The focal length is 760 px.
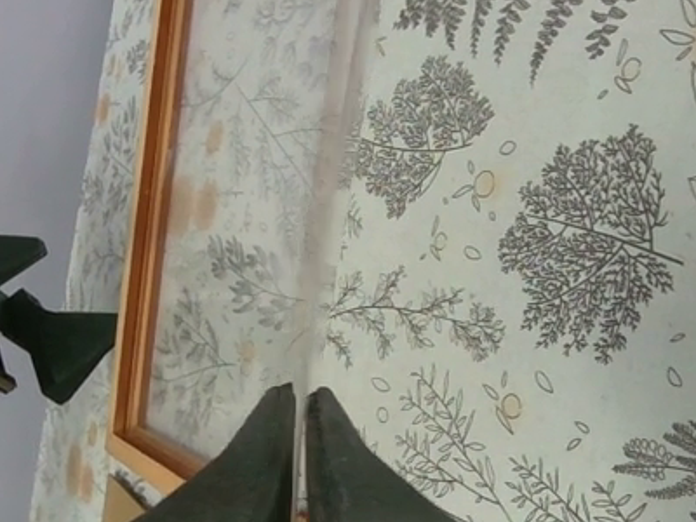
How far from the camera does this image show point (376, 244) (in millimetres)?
293

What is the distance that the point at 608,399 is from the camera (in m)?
0.200

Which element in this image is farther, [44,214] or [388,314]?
[44,214]

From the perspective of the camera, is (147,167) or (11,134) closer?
(147,167)

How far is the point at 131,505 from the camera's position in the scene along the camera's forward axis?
457 millimetres

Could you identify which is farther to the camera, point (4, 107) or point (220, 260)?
point (4, 107)

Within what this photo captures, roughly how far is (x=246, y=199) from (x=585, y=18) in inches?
8.21

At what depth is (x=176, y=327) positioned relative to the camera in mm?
443

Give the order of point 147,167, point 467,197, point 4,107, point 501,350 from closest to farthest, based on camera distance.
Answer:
point 501,350, point 467,197, point 147,167, point 4,107

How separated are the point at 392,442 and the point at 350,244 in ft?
0.273

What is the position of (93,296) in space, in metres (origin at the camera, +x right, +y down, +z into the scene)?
(-0.209, 0.029, 0.603)

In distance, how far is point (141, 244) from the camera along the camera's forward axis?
477 millimetres

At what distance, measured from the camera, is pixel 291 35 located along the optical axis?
0.373 meters

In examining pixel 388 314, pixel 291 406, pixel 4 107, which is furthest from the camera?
pixel 4 107

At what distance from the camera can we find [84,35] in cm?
69.6

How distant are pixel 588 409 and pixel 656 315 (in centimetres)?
3.2

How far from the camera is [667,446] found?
0.185 metres

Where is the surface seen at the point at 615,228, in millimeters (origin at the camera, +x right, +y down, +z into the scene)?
(71, -8, 207)

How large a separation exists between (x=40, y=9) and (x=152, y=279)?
1.137 ft

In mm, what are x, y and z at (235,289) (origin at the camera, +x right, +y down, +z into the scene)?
(-58, 15, 385)

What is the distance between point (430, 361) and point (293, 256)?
0.347 feet

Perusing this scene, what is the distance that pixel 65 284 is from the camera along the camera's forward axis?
0.722 metres

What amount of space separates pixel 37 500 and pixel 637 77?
650mm
